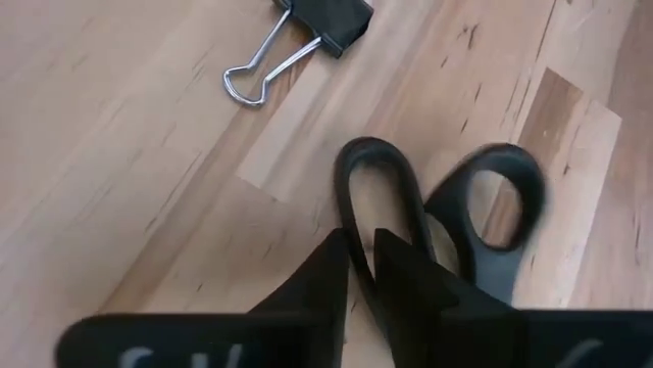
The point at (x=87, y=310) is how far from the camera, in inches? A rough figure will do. Close to 3 in.
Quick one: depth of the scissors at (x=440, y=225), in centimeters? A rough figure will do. Maybe 10 cm.
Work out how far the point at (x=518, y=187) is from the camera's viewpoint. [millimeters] Depth: 98 mm.
